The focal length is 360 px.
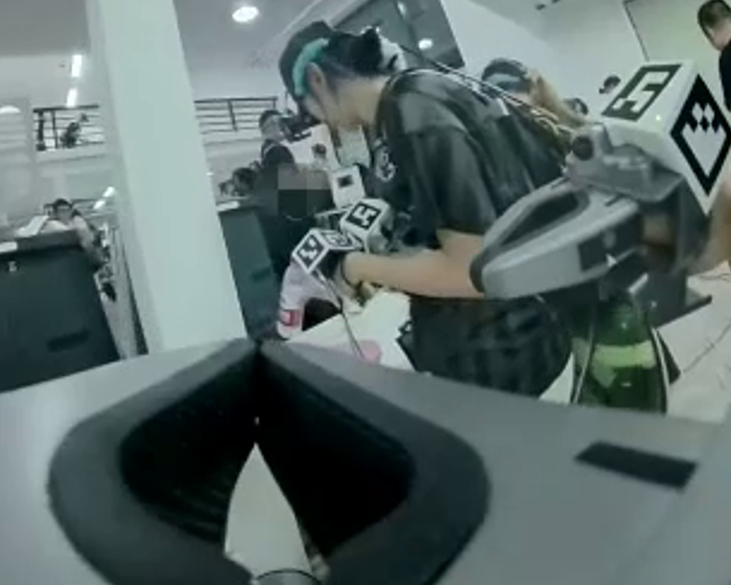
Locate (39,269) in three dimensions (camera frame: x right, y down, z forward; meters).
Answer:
(-0.883, 0.002, 0.758)

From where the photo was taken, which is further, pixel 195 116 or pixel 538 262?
pixel 195 116

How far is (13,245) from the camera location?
651 mm

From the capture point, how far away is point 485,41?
4271 mm

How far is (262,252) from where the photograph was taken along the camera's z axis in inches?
57.07

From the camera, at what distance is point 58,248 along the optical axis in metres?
0.79

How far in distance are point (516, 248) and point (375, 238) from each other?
0.43m

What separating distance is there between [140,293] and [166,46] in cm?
65.6

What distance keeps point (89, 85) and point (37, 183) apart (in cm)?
260.7

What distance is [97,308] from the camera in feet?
2.98

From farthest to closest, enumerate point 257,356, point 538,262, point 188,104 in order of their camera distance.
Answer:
point 188,104 → point 538,262 → point 257,356

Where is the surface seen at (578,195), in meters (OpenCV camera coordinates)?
(0.144, -0.055, 0.234)

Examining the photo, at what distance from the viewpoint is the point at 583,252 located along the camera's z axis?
0.666 feet

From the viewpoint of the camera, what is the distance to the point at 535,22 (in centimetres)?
386.7

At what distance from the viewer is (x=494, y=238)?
245mm

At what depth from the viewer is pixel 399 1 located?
13.692ft

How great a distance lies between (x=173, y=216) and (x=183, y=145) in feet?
0.61

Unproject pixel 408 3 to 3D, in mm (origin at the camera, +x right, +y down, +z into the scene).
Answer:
(888, -3970, 4207)

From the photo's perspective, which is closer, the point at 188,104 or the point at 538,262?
the point at 538,262

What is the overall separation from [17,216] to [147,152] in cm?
145.4

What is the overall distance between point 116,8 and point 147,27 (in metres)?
0.10

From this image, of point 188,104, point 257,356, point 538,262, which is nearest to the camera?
point 257,356
